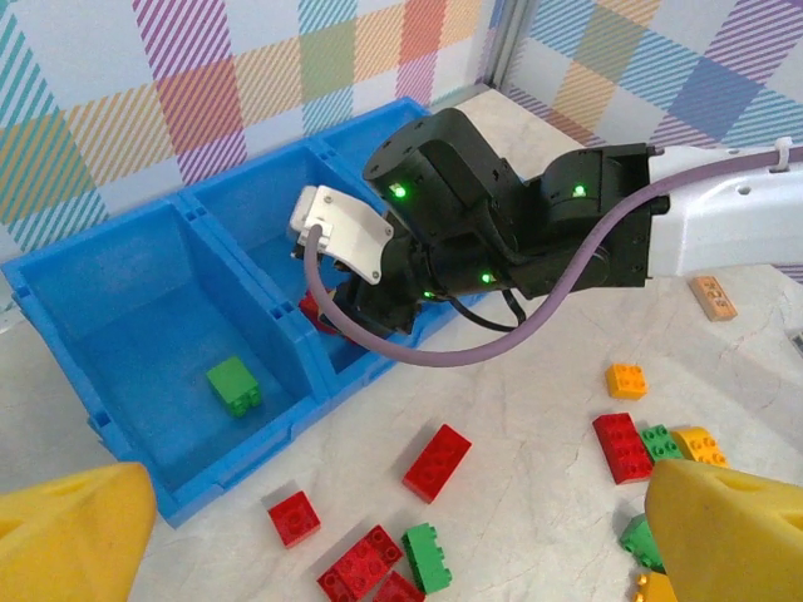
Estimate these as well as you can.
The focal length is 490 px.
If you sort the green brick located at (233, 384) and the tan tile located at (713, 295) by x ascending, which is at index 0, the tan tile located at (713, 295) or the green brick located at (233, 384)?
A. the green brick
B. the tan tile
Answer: A
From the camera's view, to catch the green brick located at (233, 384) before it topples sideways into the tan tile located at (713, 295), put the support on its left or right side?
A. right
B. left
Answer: A
